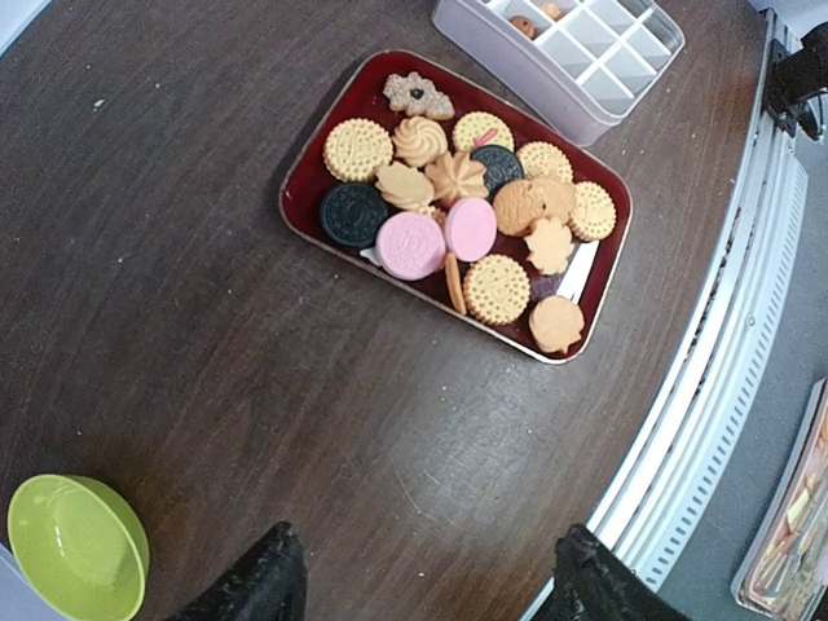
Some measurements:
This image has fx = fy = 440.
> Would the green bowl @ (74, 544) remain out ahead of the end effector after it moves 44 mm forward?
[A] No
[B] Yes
B
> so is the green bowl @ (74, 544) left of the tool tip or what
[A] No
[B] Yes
B
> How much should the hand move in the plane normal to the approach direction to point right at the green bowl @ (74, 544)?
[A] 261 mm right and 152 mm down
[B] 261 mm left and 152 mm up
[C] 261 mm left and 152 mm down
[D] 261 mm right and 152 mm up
C
